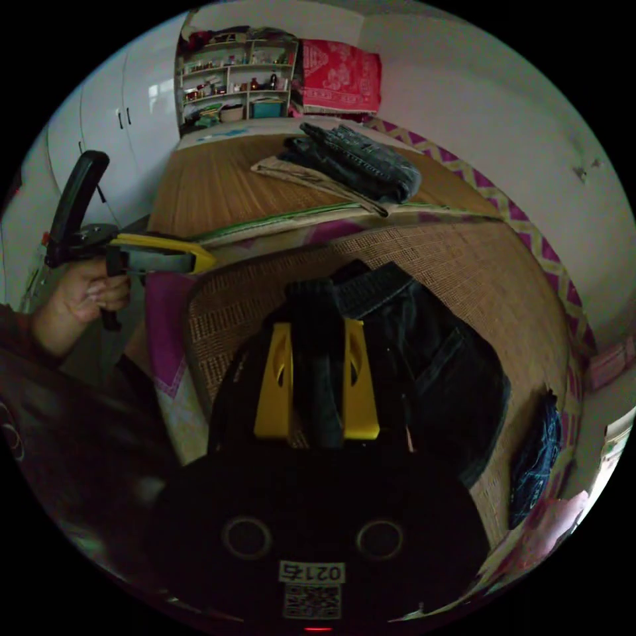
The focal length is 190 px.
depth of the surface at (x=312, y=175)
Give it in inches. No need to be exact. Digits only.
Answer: 19
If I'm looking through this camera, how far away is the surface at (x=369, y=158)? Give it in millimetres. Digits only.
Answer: 396
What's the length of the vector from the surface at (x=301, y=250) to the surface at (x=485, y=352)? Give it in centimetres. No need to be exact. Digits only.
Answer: 48
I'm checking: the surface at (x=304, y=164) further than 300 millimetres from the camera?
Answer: yes
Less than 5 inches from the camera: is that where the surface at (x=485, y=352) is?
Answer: no
